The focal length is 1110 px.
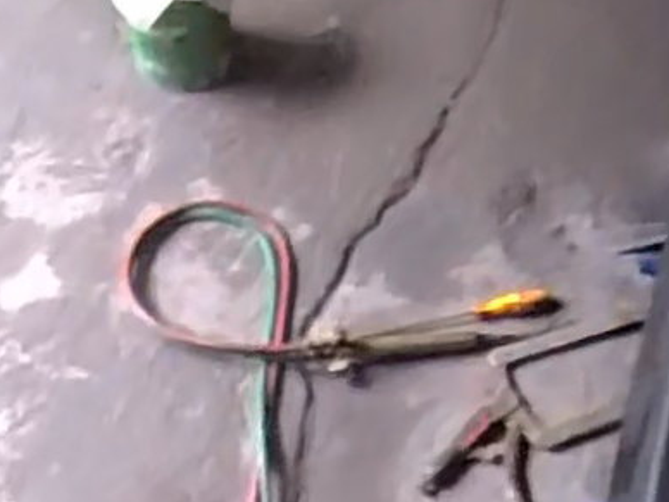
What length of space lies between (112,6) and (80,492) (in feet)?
2.330

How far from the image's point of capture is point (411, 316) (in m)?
1.516

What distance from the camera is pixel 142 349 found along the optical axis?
4.861ft

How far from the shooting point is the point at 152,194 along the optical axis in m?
1.600

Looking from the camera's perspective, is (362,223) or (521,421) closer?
(521,421)

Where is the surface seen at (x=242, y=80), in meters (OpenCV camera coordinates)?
(-0.139, -0.256, 1.654)

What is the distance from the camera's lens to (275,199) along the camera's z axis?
5.407 feet

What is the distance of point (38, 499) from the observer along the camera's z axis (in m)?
1.383

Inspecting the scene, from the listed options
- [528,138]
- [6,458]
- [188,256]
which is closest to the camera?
[6,458]

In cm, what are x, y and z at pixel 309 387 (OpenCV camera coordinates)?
(-3.3, 17.8, 145.0)

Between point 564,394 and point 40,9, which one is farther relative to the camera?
point 40,9

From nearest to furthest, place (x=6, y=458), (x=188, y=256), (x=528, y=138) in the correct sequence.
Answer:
1. (x=6, y=458)
2. (x=188, y=256)
3. (x=528, y=138)

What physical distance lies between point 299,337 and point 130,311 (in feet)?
0.765

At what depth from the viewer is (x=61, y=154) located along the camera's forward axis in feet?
5.390

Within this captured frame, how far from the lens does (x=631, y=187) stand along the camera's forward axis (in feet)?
5.284

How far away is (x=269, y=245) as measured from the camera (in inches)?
61.94

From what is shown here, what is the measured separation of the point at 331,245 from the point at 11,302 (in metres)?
0.465

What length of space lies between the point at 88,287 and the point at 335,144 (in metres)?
0.434

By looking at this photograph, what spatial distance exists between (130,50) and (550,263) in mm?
691

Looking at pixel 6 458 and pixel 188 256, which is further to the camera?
pixel 188 256

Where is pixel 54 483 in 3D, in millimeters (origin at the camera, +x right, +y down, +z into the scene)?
(-359, 298, 1403)

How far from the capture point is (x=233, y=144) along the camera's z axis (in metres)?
1.660

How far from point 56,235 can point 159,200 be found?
0.155 meters
